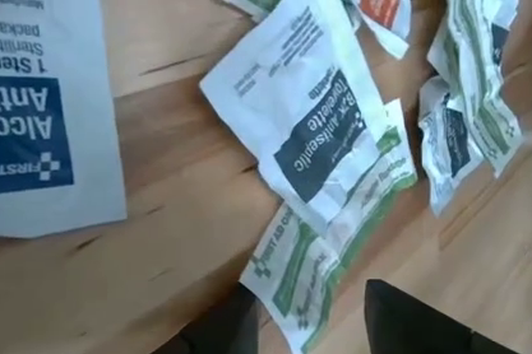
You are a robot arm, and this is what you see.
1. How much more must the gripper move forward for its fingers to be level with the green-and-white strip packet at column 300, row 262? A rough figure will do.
1 cm
